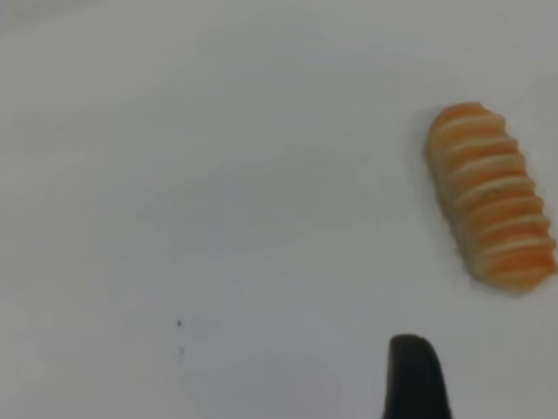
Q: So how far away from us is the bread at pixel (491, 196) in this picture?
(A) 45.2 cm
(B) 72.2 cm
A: A
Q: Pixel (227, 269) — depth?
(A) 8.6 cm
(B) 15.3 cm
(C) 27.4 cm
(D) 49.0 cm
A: D
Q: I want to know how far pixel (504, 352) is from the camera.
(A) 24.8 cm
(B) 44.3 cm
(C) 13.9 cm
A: B
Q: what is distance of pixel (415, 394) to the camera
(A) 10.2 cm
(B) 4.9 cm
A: A
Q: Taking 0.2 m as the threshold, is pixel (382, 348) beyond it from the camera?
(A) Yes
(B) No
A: A
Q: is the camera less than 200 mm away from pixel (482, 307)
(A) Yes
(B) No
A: B
